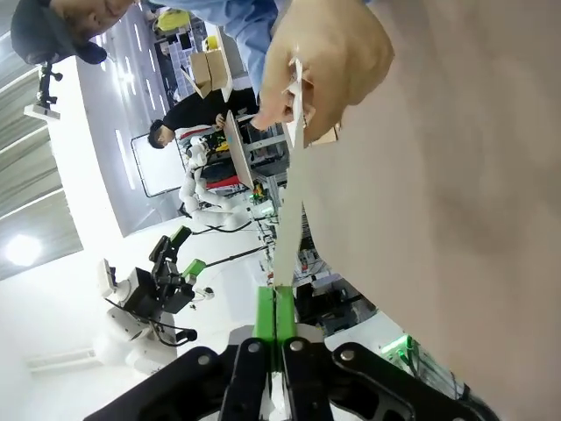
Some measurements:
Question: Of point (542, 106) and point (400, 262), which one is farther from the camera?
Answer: point (400, 262)

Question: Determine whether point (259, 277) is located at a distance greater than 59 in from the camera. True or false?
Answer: True.

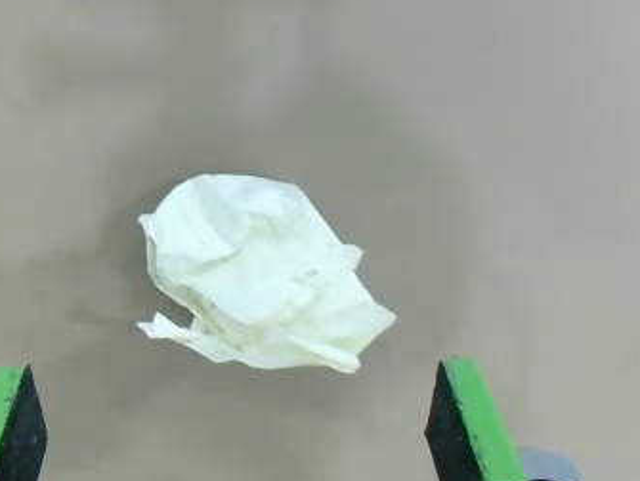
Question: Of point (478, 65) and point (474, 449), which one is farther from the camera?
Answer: point (478, 65)

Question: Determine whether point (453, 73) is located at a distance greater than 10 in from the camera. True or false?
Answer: False.

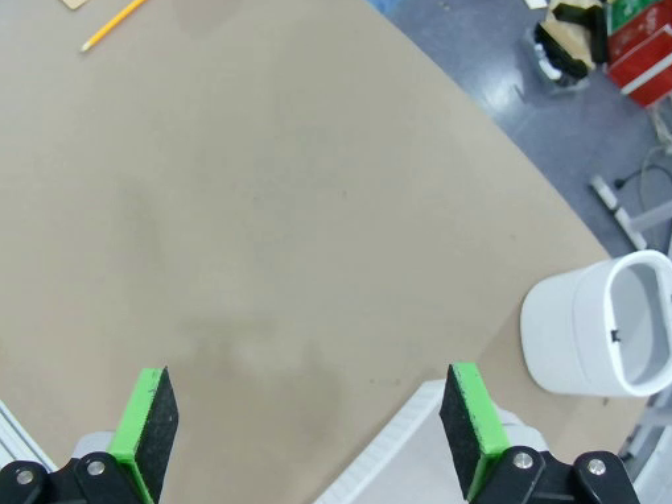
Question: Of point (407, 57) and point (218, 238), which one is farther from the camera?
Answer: point (407, 57)

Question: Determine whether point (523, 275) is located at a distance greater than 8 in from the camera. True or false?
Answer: True.

